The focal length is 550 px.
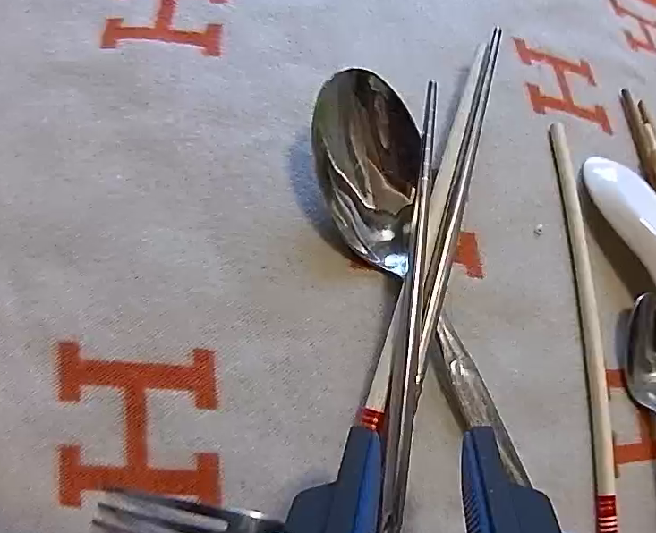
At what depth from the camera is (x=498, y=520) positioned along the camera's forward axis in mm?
80

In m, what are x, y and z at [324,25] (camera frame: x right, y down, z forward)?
(-0.004, -0.098, 0.209)

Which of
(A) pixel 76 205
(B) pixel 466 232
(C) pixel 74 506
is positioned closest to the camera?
(C) pixel 74 506

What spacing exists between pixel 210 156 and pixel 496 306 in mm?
108

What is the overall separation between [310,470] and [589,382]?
0.104 m

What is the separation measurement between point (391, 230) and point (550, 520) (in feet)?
0.349

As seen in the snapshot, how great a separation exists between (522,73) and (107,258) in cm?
18.8

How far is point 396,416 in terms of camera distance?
0.513 ft

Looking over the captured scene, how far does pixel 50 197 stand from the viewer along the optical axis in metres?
0.158

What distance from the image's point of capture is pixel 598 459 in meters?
0.167

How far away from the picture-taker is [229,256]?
0.166 m

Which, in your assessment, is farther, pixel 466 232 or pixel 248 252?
pixel 466 232

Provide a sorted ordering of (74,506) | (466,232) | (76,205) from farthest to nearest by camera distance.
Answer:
(466,232)
(76,205)
(74,506)

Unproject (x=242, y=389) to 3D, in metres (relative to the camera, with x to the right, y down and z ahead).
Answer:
(-0.025, 0.034, 0.152)

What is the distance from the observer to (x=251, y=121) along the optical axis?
0.605ft

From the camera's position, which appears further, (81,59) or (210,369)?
(81,59)

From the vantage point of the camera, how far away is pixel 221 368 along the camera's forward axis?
153 mm

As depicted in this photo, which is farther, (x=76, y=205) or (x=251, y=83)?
(x=251, y=83)

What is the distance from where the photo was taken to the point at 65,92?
0.564ft

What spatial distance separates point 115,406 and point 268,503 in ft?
0.164

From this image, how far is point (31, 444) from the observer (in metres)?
0.132

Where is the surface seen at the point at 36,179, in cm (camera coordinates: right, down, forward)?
(-9.5, -2.9, 15.9)

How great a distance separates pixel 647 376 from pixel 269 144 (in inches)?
6.39
